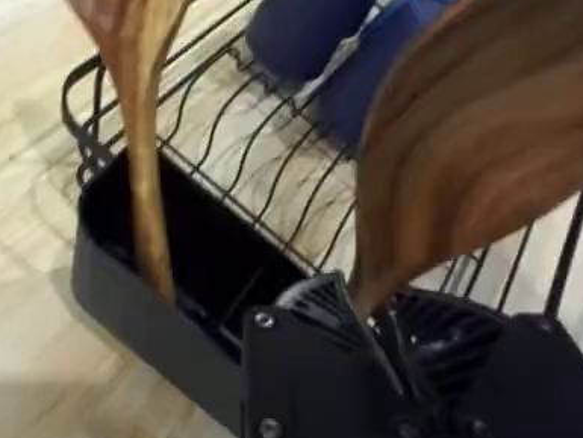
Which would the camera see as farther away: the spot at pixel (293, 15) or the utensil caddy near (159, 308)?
The spot at pixel (293, 15)
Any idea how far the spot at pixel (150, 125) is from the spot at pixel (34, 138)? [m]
About 0.175 m
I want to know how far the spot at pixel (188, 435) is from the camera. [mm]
About 310 mm
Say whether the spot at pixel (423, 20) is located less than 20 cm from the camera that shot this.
Nope
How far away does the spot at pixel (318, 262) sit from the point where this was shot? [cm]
About 41.0 cm
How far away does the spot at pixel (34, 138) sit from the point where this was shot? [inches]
About 13.8 in
